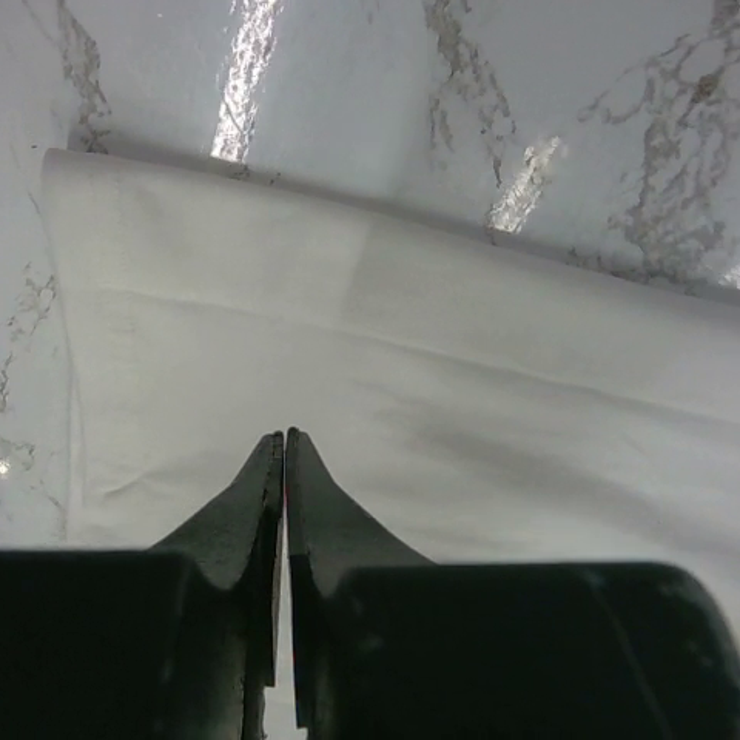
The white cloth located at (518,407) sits 10 cm from the gripper's fingertips.
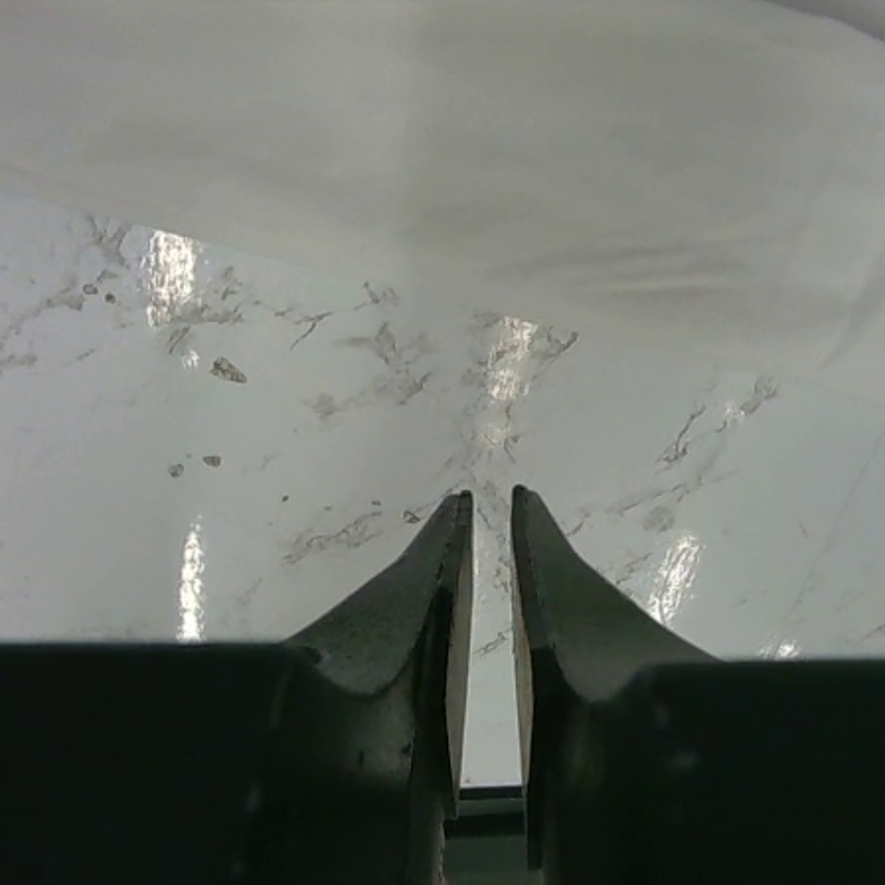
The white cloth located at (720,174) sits 14 cm from the gripper's fingertips.
